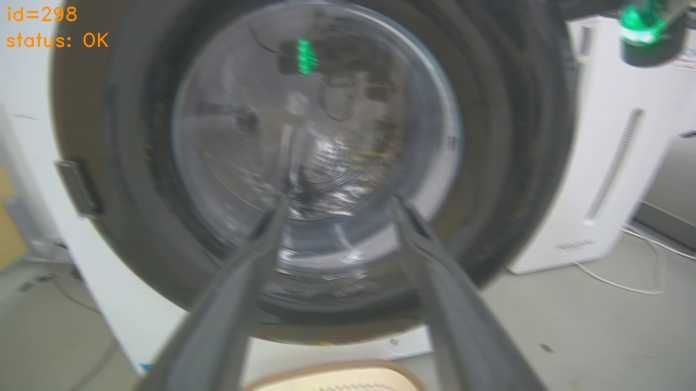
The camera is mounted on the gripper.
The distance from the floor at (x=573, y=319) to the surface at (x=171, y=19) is 98.1 cm.
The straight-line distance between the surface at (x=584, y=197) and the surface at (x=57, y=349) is 132.9 cm.
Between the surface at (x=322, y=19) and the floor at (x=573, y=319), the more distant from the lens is the floor at (x=573, y=319).
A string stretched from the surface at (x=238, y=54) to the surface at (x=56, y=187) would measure 24.4 cm.
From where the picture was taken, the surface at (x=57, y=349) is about 55.7 cm away.
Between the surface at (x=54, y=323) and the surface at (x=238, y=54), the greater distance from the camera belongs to the surface at (x=54, y=323).
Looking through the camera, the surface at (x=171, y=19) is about 21.8 cm away.
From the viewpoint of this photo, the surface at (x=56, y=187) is 27.0 cm away.
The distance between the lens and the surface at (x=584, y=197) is 66.0 cm.
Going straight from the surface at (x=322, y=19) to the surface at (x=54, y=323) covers 94.2 cm.
